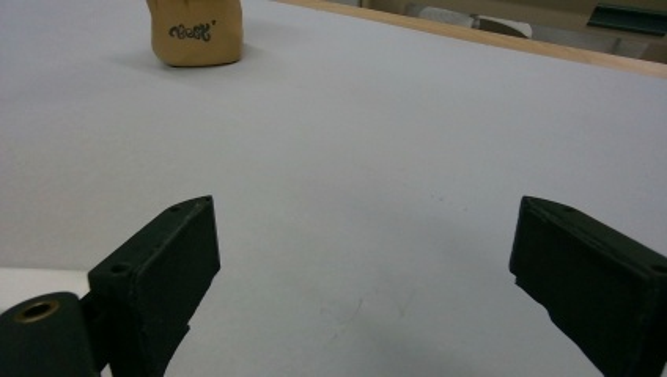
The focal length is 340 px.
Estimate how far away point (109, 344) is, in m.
0.063
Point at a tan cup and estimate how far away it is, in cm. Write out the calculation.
Location: (197, 25)
Opposite edges: (151, 32), (241, 32)
Size in the image = 241 - 151 = 90 px
Real size ~ 7.3 cm
Depth = focal length * real size / size in the image = 340 * 7.3 / 90 = 27.6 cm
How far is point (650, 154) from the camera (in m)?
0.223
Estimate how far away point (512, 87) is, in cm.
28.4
